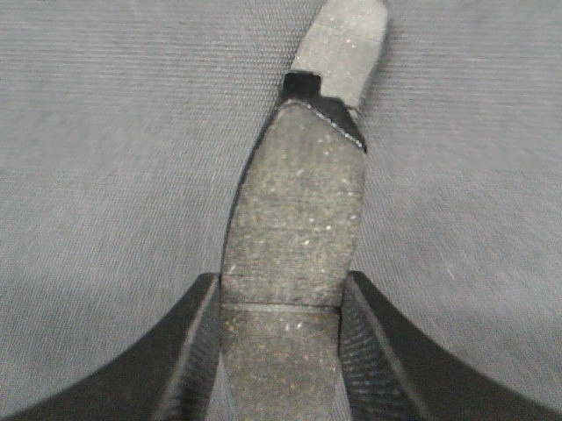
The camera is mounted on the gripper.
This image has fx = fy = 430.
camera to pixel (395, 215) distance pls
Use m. About 0.194 m
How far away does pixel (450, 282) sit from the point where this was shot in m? About 0.193 m
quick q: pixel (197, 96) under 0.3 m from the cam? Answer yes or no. Yes
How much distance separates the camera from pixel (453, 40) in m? About 0.189 m
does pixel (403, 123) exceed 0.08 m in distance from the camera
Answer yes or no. Yes
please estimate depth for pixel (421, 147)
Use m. About 0.192 m
